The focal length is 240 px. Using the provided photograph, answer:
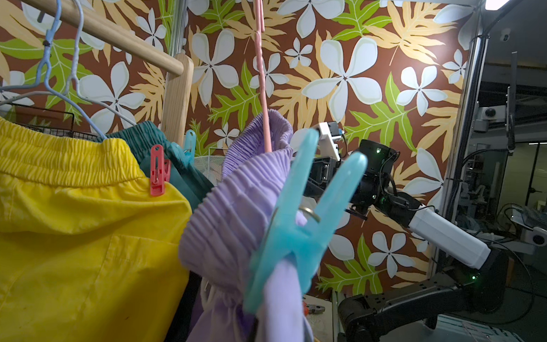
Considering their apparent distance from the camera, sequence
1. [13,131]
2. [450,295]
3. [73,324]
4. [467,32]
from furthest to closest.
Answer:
[467,32]
[450,295]
[13,131]
[73,324]

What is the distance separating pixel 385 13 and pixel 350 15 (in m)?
0.112

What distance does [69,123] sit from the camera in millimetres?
608

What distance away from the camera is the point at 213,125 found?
91.0 cm

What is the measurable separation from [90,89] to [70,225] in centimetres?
57.6

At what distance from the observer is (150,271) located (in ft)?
0.713

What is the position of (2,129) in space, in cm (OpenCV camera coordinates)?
(-27.4, -3.9, 24.6)

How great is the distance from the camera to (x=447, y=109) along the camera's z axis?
28.22 inches

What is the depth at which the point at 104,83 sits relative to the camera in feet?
2.233

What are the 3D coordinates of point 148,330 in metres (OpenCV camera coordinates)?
(-0.110, 0.131, 0.215)

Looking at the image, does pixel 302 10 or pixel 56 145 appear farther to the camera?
pixel 302 10

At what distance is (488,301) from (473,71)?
1.911 ft

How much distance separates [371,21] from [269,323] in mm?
909

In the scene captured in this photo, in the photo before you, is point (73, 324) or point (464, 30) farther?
point (464, 30)

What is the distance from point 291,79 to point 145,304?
754 mm

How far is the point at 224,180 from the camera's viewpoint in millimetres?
101

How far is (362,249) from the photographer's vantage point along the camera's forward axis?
805mm

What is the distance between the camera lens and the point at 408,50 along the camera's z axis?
0.733m

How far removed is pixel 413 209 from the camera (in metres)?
0.456

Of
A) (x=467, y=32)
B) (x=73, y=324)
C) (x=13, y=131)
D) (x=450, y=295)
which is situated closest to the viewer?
(x=73, y=324)

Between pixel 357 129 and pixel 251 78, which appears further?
pixel 251 78

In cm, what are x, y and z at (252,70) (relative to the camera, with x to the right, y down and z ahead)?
(-7.7, -34.5, 85.6)

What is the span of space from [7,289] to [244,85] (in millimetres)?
761
